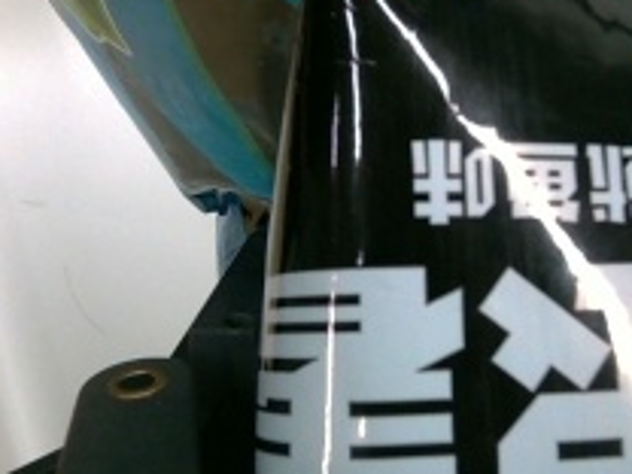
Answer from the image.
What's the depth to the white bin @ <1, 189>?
273 millimetres
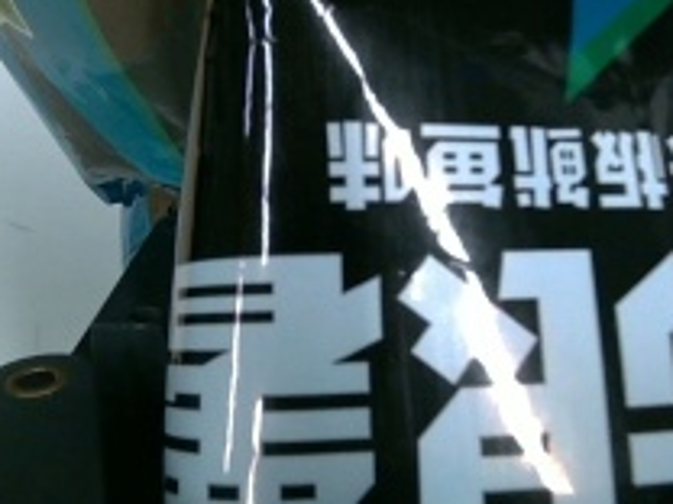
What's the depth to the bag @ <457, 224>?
61 millimetres
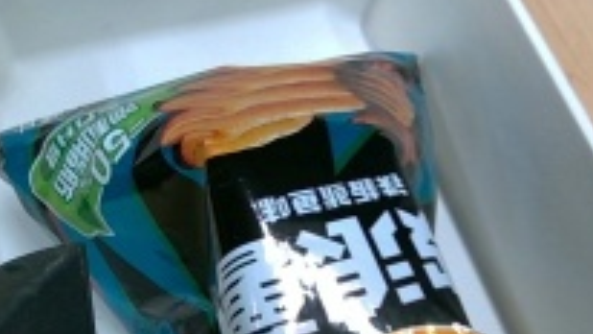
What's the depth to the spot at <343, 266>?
127 millimetres
